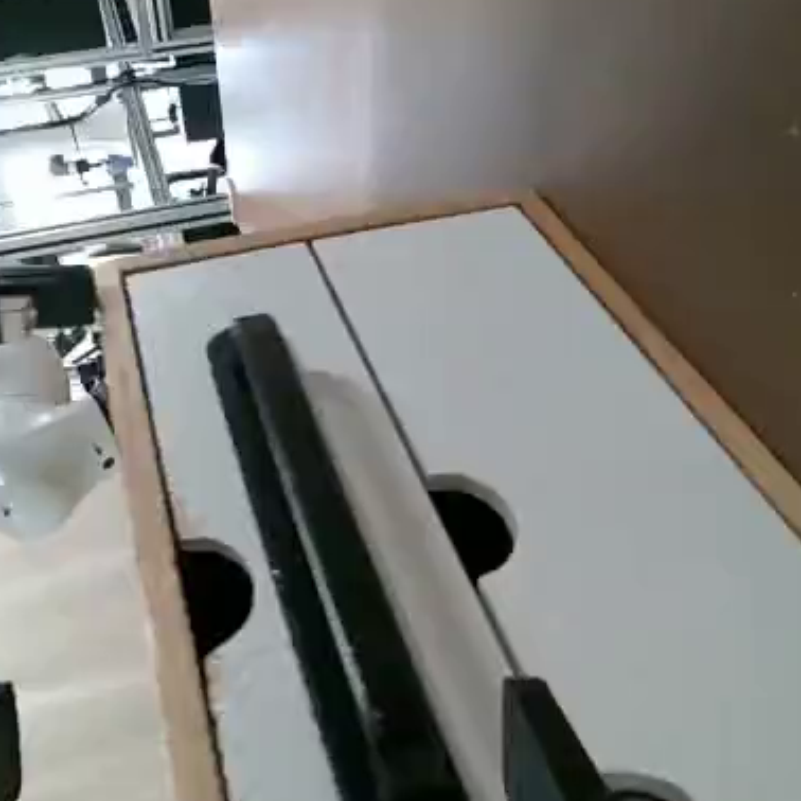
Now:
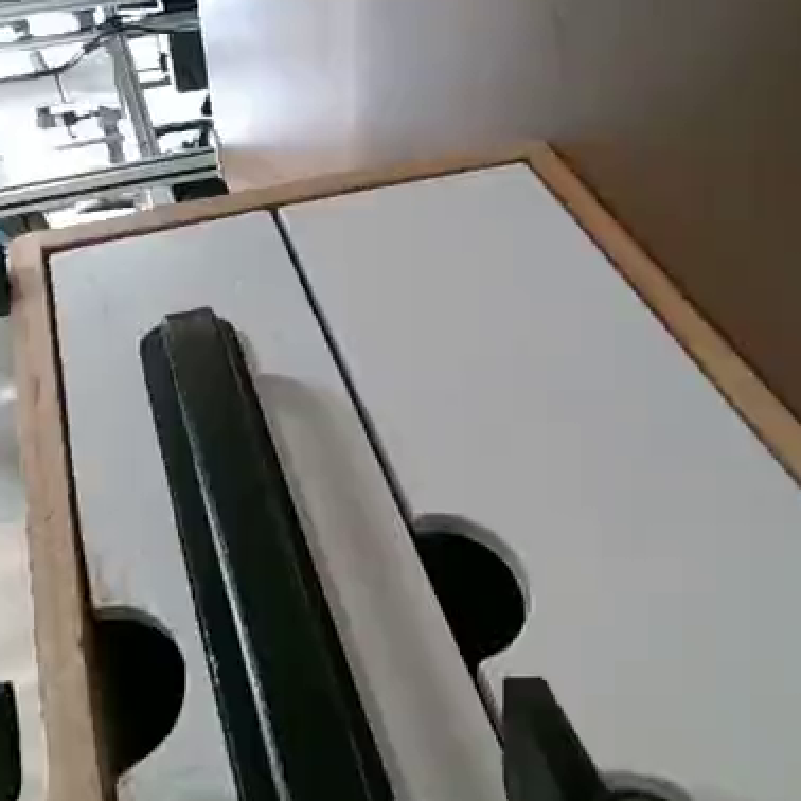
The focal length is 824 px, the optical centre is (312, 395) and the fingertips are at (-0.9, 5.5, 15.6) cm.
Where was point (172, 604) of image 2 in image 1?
[242, 539]
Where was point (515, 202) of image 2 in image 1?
[508, 240]
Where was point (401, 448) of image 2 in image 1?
[418, 428]
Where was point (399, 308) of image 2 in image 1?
[413, 322]
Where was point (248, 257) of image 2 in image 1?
[288, 280]
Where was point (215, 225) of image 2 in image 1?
[258, 254]
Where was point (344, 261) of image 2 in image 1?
[368, 286]
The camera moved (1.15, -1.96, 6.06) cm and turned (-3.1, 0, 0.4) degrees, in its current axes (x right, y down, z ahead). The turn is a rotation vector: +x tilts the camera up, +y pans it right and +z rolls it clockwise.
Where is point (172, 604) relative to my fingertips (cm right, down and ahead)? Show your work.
In image 1: (242, 539)
Lens distortion: small
Without the rotation = (242, 539) rotated by (3.1, 0, -0.4) degrees = (243, 494)
Shift in y = 494 - 604 = -110 px
Pixels from centre = 494 - 395 = 99 px
Depth = (focal length · move down - pixels from centre · move ahead) / shift = (824 · (-1.96) - 99 · 6.06) / (-110) = (-1615.04 - 599.94) / (-110) = -2214.98 / (-110) = 20.1 cm
Right of the camera = (x - centre x) · depth / focal length = (172 - 312) · 20.1 / 824 = -3.4 cm
Down from the camera = (y - centre y) · depth / focal length = (604 - 395) · 20.1 / 824 = 5.1 cm
From the fingertips = (right, down, depth) - fingertips = (-3.4, 5.1, 20.1) - (-0.9, 5.5, 15.6) = (-2.5, -0.4, 4.5) cm
Would closing now pinch that exact spot? no
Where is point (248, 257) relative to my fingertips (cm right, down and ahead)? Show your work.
In image 1: (288, 280)
Lens distortion: small
Without the rotation = (288, 280) rotated by (3.1, 0, -0.4) degrees = (287, 234)
Shift in x = 287 - 248 = 39 px
Pixels from centre = 287 - 312 = -25 px
Depth = (focal length · move right - pixels from centre · move ahead) / shift = (824 · 1.15 - (-25) · 6.06) / 39 = (947.6 - (-151.5)) / 39 = 1099.1 / 39 = 28.2 cm
Right of the camera = (x - centre x) · depth / focal length = (248 - 312) · 28.2 / 824 = -2.2 cm
Down from the camera = (y - centre y) · depth / focal length = (257 - 395) · 28.2 / 824 = -4.7 cm
From the fingertips = (right, down, depth) - fingertips = (-2.2, -4.7, 28.2) - (-0.9, 5.5, 15.6) = (-1.3, -10.2, 12.6) cm
Would closing now pinch that exact spot? no
